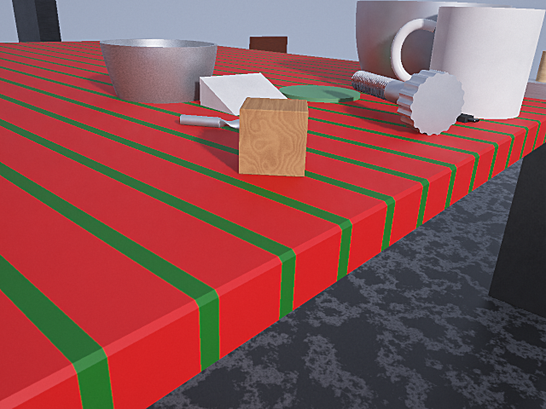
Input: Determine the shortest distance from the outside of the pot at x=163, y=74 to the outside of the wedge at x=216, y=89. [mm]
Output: around 11mm
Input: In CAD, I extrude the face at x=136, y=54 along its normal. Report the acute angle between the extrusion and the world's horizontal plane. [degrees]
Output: around 7 deg
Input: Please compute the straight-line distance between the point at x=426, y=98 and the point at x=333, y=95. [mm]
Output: around 159mm
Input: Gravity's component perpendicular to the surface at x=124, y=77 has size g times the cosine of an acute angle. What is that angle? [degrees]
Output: around 76 deg
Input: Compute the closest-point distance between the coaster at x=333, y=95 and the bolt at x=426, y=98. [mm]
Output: around 19mm
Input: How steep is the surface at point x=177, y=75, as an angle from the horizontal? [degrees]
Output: around 77 deg
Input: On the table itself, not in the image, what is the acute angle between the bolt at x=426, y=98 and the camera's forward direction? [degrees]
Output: around 18 deg
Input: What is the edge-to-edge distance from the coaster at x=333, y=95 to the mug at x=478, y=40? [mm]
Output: around 42mm
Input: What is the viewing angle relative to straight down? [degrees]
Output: around 67 deg
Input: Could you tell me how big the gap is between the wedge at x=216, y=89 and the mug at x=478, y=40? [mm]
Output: around 118mm
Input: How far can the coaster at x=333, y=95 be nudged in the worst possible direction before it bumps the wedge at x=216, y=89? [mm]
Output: around 26mm
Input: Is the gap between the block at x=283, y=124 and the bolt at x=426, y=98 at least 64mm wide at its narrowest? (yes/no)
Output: yes
